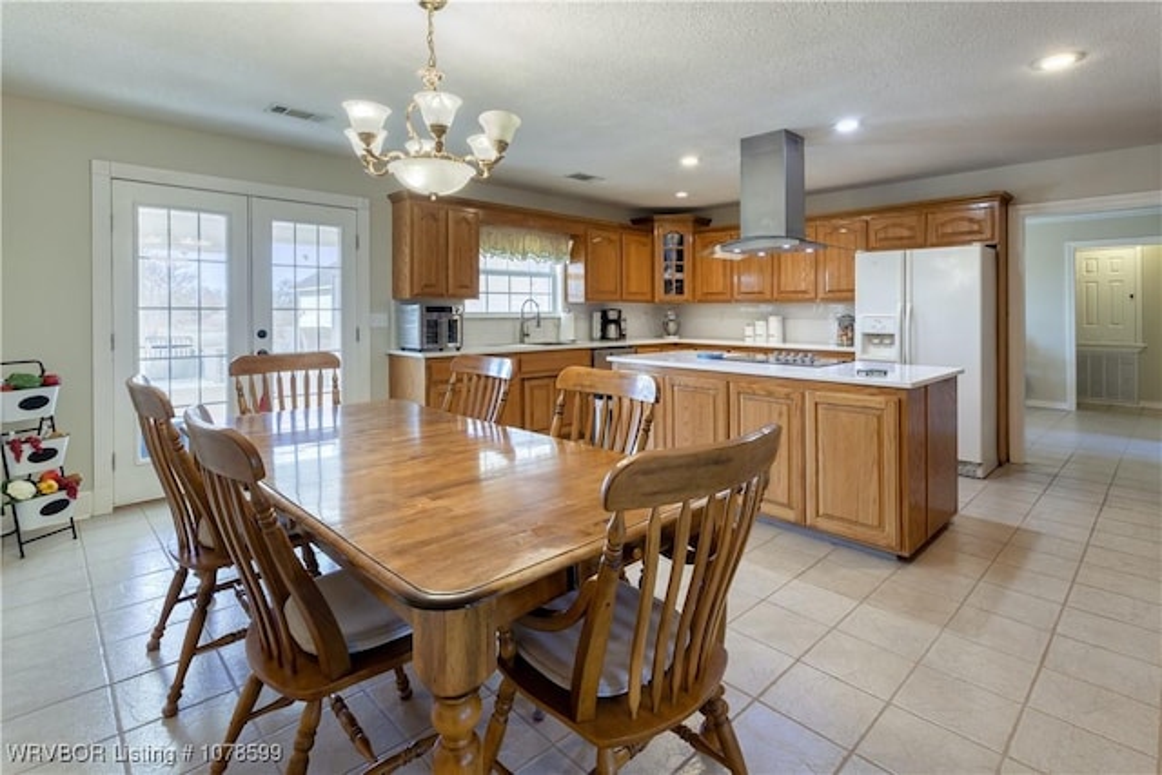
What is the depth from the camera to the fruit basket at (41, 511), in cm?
309.9
